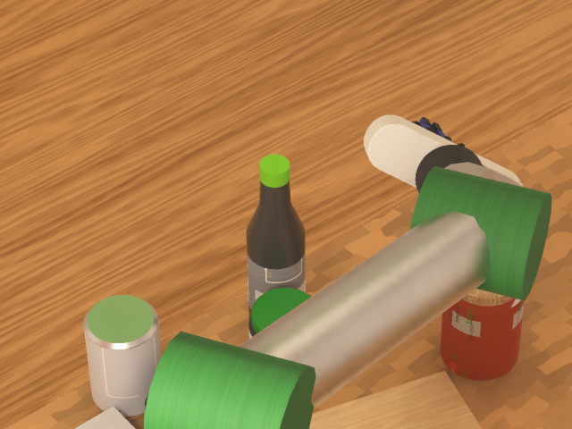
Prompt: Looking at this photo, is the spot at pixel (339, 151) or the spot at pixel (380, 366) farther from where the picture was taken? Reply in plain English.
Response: The farther one is the spot at pixel (339, 151).

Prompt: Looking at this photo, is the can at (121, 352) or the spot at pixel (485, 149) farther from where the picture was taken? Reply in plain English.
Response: The farther one is the spot at pixel (485, 149).

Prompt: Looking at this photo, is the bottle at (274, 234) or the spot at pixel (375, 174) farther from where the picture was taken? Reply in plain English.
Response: The farther one is the spot at pixel (375, 174).

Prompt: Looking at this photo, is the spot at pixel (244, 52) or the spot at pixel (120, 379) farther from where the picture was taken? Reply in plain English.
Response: The farther one is the spot at pixel (244, 52).

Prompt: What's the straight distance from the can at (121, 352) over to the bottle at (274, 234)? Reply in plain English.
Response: Estimated: 19 centimeters.

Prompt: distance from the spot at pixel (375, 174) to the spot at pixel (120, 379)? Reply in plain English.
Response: Around 127 centimeters, point to point.

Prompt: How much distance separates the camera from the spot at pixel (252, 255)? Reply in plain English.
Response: 196 centimeters or so.

